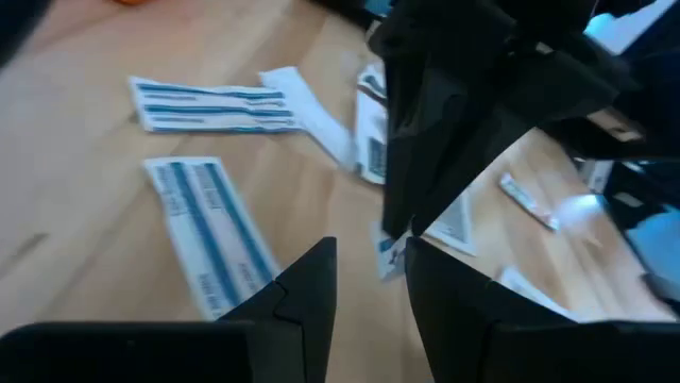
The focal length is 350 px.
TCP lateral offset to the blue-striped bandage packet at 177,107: 96 millimeters left
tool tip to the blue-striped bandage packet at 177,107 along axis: 85 millimeters
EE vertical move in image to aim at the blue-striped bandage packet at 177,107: up
